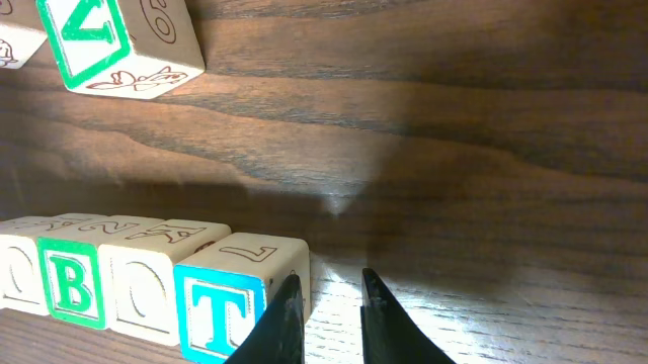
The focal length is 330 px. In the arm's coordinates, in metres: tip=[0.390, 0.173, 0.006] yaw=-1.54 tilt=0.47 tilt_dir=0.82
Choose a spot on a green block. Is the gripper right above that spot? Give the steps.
Green block: at (68, 259)
Where the gripper would land: (336, 280)
Offset right in the image ≈ -0.083 m
Offset up in the image ≈ 0.007 m
Image right, in the arm's axes = (cos(yaw), sin(yaw)) = (cos(-1.54), sin(-1.54)) = (0.031, -1.000)
Image up, in the arm's axes = (-sin(yaw), cos(yaw)) = (1.000, 0.031)
Move = offset right × image right + offset up × image up = -0.083 × (0.031, -1.000) + 0.007 × (1.000, 0.031) = (0.004, 0.083) m
Goal = tip + move = (0.390, 0.173) + (0.004, 0.083) = (0.394, 0.256) m
Distance to move = √(0.004² + 0.083²) = 0.083 m
Lined up (within 0.02 m)? 0.083 ≥ 0.02, so no
